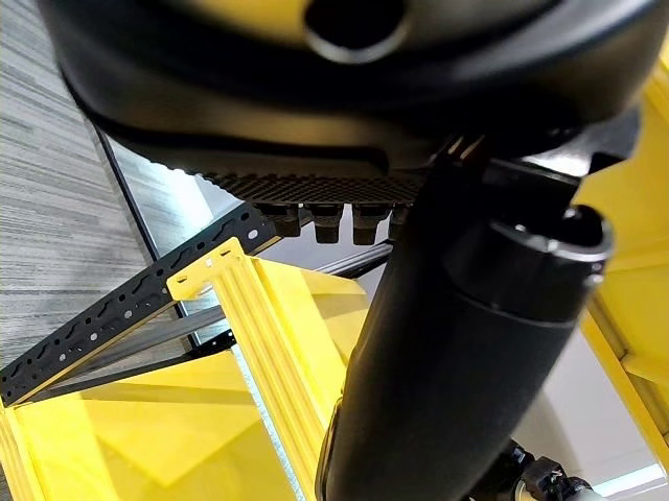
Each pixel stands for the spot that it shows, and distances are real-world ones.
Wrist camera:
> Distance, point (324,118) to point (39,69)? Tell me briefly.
Around 126.5 centimetres, point to point.
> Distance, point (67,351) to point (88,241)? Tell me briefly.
Around 54.4 centimetres, point to point.
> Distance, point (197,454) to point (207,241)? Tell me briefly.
Around 49.0 centimetres, point to point.
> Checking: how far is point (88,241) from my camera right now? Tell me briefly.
Its depth is about 76.8 centimetres.
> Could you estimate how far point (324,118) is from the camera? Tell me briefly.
4.2 centimetres.
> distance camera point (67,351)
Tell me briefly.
Point (67,351) sits about 35.4 centimetres away.
